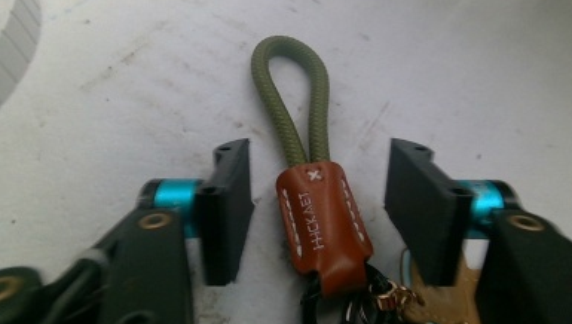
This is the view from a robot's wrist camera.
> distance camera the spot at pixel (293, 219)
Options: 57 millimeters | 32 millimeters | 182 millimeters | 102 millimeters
102 millimeters
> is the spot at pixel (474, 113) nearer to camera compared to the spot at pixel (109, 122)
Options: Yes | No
No
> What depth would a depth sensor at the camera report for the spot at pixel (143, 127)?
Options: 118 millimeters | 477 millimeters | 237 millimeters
118 millimeters
